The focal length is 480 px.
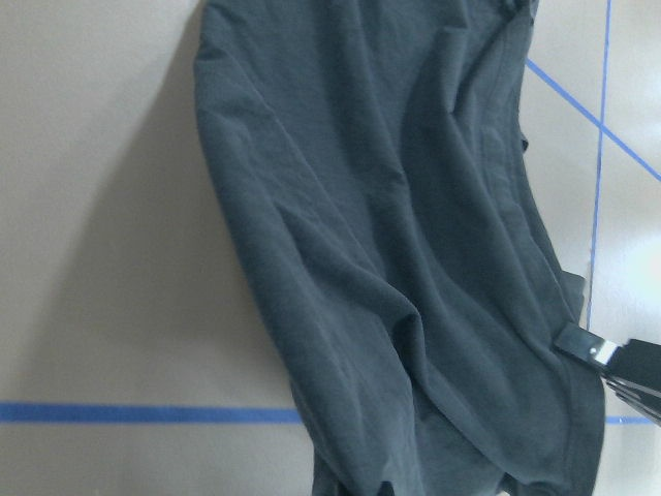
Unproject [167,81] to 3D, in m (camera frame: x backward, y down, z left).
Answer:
(-0.279, -0.099, 0.095)

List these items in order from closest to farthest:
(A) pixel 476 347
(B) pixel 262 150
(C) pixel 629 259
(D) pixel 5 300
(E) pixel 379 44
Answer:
1. (D) pixel 5 300
2. (B) pixel 262 150
3. (E) pixel 379 44
4. (A) pixel 476 347
5. (C) pixel 629 259

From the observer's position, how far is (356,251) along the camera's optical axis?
12.80 inches

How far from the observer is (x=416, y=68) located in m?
0.40

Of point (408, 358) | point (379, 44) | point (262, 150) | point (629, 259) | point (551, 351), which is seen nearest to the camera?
point (262, 150)

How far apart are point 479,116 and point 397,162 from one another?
0.13 m

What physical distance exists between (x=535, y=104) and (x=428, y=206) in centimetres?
25.8

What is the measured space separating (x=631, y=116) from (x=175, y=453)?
0.78 metres

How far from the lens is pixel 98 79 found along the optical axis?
257 mm

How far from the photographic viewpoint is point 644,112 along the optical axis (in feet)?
2.51

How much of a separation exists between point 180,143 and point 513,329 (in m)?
0.32

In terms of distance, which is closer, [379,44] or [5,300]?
[5,300]

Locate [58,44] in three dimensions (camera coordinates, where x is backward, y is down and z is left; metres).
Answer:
(-0.246, -0.106, 0.140)

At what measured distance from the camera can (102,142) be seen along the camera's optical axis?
0.26 metres

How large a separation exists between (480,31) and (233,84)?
28.7 cm

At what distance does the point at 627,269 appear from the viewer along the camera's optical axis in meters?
0.70

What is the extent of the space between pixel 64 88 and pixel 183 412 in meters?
0.19

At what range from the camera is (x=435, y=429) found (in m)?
0.37

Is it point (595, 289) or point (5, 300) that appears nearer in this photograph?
point (5, 300)

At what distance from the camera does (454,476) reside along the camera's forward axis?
374 millimetres

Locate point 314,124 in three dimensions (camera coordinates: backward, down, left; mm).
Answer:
(-332, -87, 11)

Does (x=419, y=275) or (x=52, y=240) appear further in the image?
(x=419, y=275)

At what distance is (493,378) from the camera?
1.320 feet
